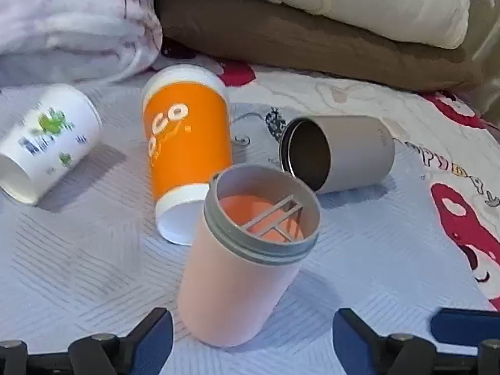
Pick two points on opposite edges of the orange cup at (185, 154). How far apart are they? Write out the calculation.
Actual span ≈ 6.6 cm
Edges: (148, 157), (232, 151)
Span in pixels = √((232 - 148)² + (157 - 151)²) = 84 px
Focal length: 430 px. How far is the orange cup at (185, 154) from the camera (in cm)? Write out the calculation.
Distance from the camera = focal length × actual span / span in pixels = 430 × 6.6 / 84 = 33.8 cm
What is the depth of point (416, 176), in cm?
54.5
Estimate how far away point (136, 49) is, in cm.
45.9
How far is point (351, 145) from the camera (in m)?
0.385
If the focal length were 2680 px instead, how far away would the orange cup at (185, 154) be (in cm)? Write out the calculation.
Distance from the camera = focal length × actual span / span in pixels = 2680 × 6.6 / 84 = 210.6 cm
